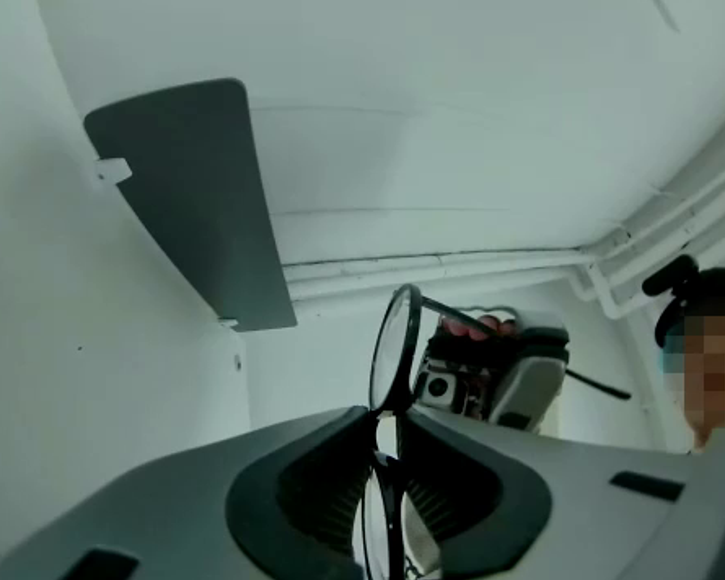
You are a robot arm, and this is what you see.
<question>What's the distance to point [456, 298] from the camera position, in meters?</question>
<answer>Looks like 1.204 meters.</answer>
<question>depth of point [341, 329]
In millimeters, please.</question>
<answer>It's about 1054 millimeters away.</answer>
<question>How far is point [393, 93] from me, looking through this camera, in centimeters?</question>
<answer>Close to 37.1 centimeters.</answer>
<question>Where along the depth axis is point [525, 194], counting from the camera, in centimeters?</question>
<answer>About 69.0 centimeters from the camera.</answer>
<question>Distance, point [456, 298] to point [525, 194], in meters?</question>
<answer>Best guess: 0.634 meters.</answer>
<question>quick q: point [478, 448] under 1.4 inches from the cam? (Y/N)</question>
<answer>N</answer>
